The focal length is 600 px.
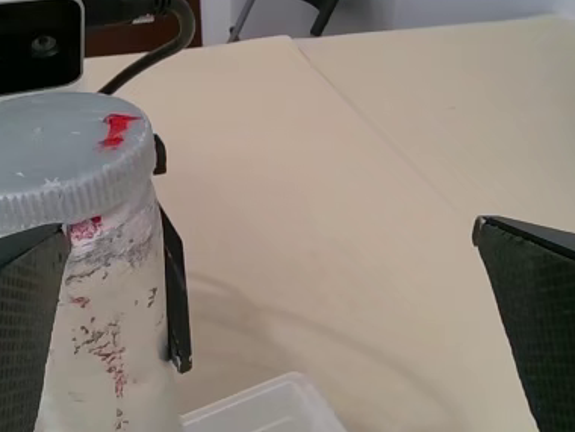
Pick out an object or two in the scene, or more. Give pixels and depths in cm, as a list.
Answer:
- red dab [118,129]: 14.2 cm

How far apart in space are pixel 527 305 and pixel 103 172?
8.6 centimetres

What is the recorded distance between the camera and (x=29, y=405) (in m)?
0.082

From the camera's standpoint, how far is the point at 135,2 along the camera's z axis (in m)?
0.196

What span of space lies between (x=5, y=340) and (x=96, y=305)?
0.231 feet

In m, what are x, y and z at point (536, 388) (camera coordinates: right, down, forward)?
(0.035, 0.024, 0.089)

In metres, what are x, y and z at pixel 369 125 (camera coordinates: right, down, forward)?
(0.079, -0.089, 0.586)

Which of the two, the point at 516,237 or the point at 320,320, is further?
the point at 320,320

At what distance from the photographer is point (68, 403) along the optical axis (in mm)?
153

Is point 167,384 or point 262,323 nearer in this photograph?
point 167,384

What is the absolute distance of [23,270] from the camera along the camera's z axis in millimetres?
80

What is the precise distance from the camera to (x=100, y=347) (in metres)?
0.149

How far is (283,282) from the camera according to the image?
0.389 metres

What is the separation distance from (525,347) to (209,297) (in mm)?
294

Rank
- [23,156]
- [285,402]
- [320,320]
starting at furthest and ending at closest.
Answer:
[320,320], [285,402], [23,156]

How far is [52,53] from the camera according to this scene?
179 millimetres

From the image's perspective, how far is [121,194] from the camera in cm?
13.3

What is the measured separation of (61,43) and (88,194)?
0.253ft
